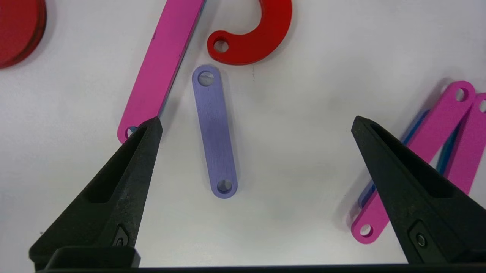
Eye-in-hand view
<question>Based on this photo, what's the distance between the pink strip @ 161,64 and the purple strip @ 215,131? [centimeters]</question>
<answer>5.2</answer>
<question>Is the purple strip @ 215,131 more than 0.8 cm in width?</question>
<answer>yes</answer>
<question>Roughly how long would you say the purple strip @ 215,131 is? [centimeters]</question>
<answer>8.8</answer>
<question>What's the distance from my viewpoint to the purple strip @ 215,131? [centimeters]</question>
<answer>16.0</answer>
